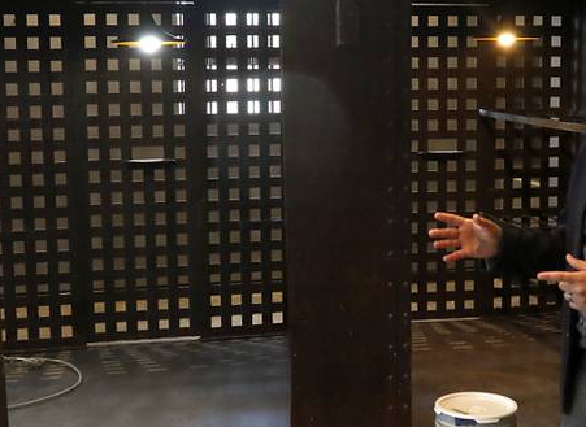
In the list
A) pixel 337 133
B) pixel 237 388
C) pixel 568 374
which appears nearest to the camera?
pixel 568 374

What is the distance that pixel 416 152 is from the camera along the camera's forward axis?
228 inches

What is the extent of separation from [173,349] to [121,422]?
1.19 metres

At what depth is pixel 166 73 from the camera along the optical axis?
5.43 m

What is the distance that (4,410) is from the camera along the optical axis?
11.6ft

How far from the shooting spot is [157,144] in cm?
548

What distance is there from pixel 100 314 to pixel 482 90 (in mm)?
2578

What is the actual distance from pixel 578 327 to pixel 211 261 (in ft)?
12.1

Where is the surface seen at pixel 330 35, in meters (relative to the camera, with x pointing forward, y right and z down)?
(3.61, 0.14, -0.65)

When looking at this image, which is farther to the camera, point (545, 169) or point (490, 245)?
point (545, 169)

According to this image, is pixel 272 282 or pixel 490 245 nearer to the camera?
pixel 490 245

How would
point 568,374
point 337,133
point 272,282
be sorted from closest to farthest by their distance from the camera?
point 568,374 < point 337,133 < point 272,282

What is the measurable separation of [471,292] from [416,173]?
0.86 m

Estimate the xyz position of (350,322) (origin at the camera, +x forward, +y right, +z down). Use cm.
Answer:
(372, 22, 41)

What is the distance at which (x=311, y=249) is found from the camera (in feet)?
12.0

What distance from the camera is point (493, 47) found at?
18.9ft

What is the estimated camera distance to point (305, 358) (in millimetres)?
3713

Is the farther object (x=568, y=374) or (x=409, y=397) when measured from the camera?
(x=409, y=397)

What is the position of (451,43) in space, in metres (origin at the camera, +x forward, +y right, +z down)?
(5.80, 0.94, -1.01)

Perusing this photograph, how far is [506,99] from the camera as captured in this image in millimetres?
5843

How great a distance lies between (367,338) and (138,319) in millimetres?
2209

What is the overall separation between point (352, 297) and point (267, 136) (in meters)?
2.08

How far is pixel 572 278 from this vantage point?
1.86 m
